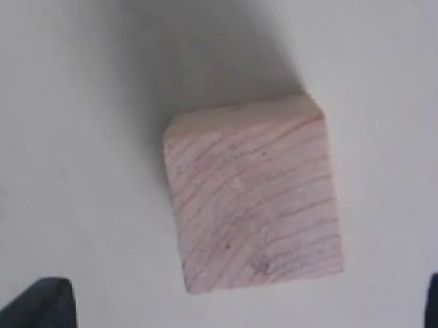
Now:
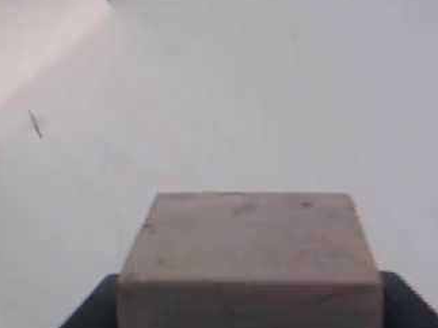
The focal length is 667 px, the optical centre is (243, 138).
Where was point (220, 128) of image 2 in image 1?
out of view
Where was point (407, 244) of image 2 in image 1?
out of view
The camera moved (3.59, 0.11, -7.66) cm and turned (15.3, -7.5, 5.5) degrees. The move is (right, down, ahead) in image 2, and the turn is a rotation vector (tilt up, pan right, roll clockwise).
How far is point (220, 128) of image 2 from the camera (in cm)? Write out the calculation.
Same point in image 1: out of view, so can't triangulate
Estimated depth ≈ 27.1 cm
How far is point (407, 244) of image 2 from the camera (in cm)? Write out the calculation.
Same point in image 1: out of view, so can't triangulate
Estimated depth ≈ 26.0 cm
